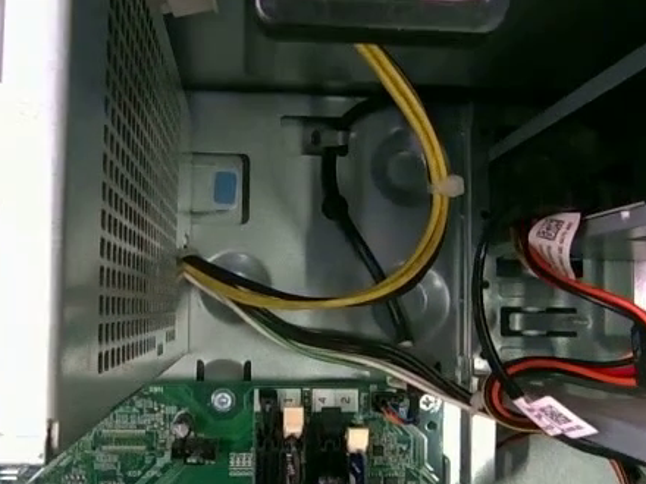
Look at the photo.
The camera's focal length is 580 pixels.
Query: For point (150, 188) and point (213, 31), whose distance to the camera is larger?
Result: point (213, 31)
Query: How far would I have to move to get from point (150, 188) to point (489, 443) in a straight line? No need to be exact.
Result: 6 in
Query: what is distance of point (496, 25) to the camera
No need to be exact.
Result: 3 in
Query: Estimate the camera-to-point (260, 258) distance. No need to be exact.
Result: 9 in
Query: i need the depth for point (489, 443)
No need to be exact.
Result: 8 in
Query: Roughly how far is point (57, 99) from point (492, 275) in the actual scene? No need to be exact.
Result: 7 in
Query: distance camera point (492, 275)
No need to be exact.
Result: 9 in
